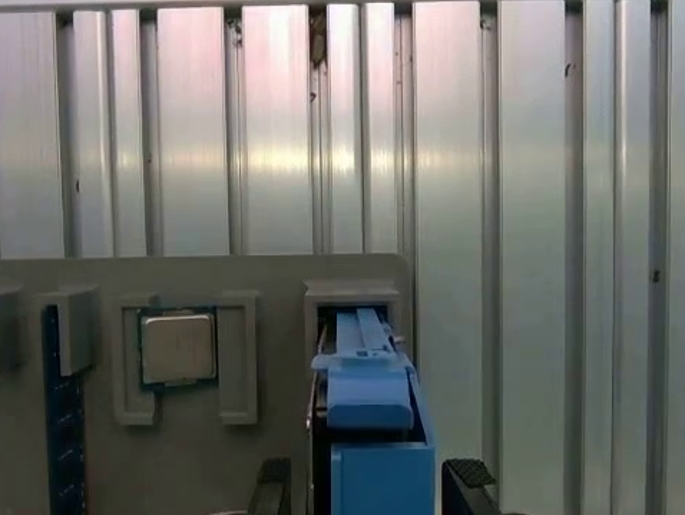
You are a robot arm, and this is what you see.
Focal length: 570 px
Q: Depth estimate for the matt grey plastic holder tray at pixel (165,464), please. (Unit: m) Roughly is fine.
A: Maybe 0.27 m.
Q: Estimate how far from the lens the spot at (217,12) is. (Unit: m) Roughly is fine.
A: The camera is 0.27 m from the spot at (217,12).
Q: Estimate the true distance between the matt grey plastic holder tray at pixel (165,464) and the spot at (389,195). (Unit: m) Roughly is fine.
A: I get 0.17 m.
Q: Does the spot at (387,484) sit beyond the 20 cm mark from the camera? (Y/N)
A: N
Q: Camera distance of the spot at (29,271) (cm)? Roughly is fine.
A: Roughly 26 cm.
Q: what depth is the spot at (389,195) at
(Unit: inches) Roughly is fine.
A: Roughly 11 in.
